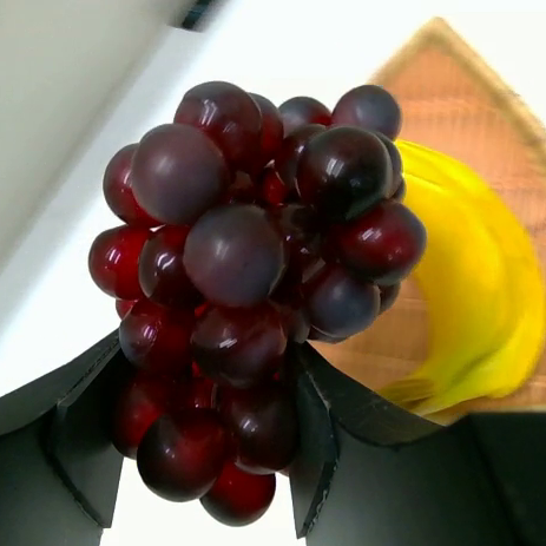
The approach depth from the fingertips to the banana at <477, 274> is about 5 centimeters.
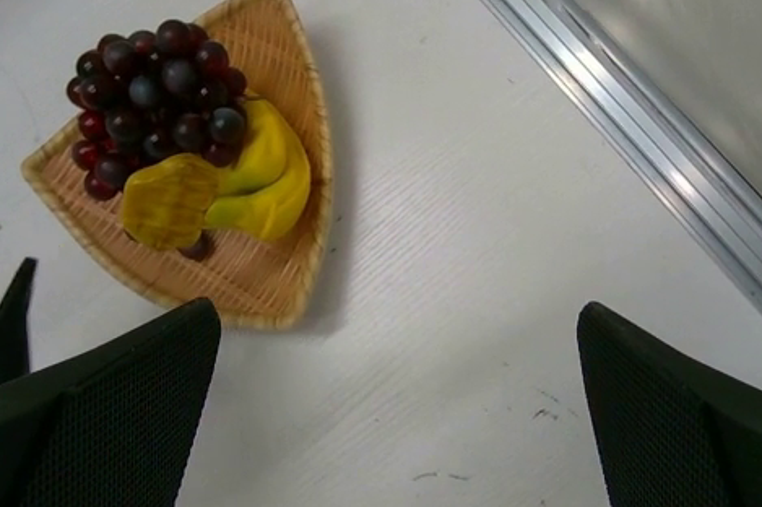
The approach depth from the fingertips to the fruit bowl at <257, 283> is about 16 centimeters.
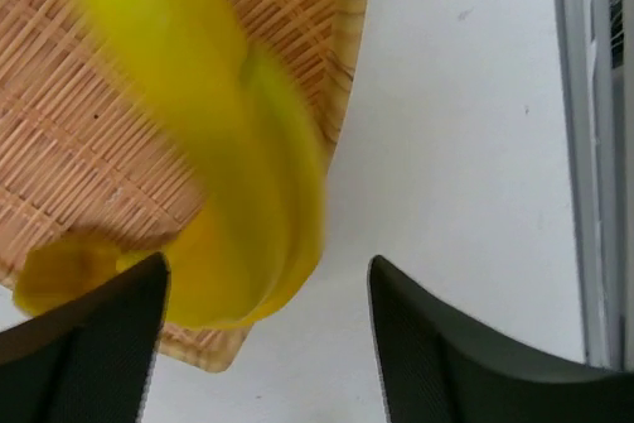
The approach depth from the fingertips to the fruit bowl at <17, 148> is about 8 centimeters.
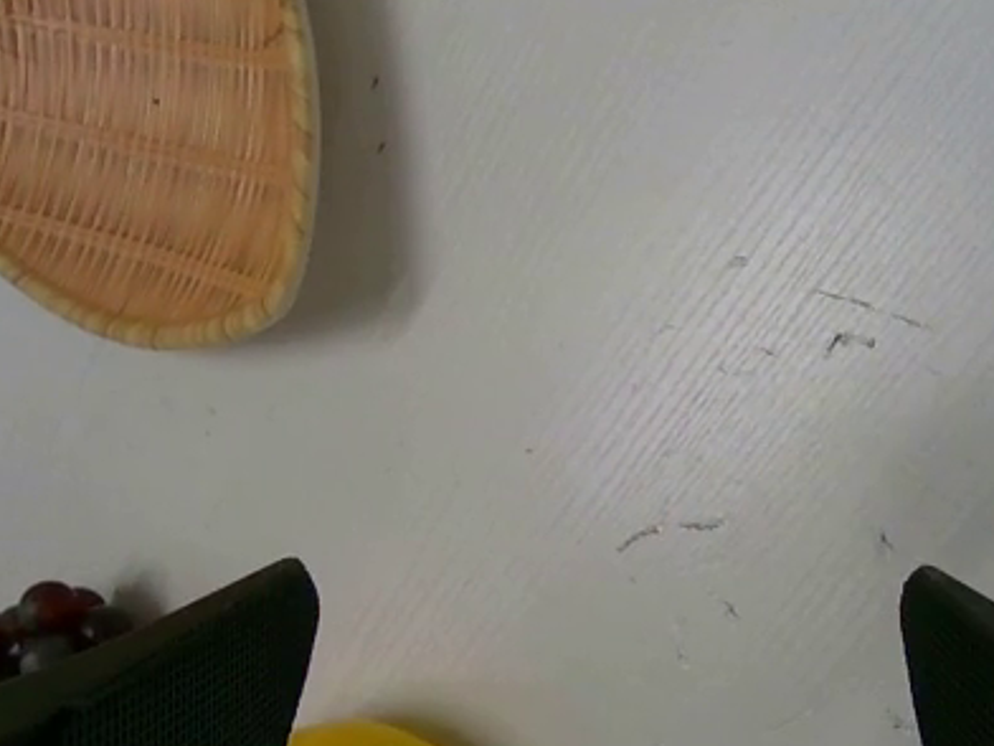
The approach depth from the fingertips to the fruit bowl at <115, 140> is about 25 centimeters.
